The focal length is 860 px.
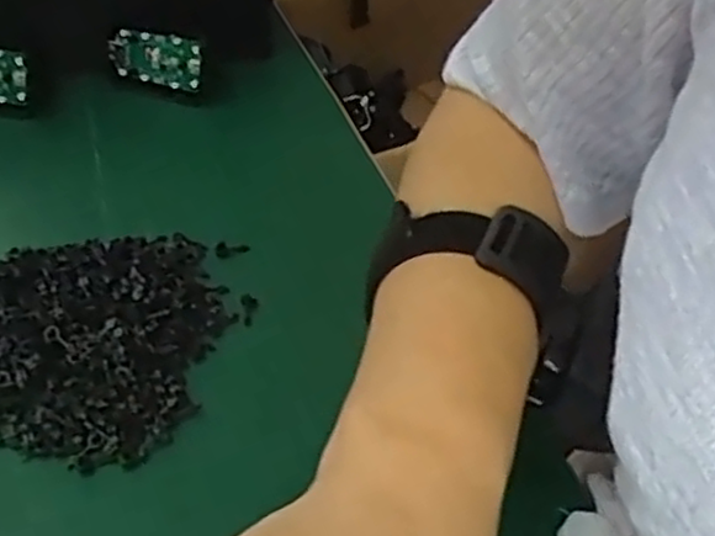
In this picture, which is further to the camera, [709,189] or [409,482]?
[409,482]

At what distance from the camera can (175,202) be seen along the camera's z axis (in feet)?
1.781

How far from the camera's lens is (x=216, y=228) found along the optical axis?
56.1cm

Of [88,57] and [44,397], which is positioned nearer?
[44,397]

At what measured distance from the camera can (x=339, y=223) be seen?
23.51 inches

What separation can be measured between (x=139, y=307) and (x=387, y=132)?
2.133ft

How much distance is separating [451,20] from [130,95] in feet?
2.241

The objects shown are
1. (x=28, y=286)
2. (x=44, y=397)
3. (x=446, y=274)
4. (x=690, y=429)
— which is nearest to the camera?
(x=690, y=429)

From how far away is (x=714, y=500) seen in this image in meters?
0.183

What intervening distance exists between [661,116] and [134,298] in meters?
0.227

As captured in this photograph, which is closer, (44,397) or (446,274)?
(446,274)

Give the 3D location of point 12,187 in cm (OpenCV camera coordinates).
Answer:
(-20.2, -4.7, 49.5)

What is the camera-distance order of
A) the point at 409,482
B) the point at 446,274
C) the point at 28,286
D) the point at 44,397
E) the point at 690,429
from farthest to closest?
the point at 28,286
the point at 44,397
the point at 446,274
the point at 409,482
the point at 690,429

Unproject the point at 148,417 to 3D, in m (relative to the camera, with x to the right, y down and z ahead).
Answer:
(-0.083, 0.059, 0.340)

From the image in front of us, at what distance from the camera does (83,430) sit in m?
0.333

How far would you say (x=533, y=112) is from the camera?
305 mm

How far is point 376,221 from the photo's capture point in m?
0.610

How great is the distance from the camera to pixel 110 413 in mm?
339

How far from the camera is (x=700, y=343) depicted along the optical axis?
7.43 inches

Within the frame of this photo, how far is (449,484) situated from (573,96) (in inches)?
5.66

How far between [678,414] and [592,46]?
13.8 cm

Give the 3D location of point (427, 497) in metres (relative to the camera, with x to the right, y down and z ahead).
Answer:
(0.019, 0.062, 0.239)

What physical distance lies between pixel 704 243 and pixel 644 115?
10.7 centimetres
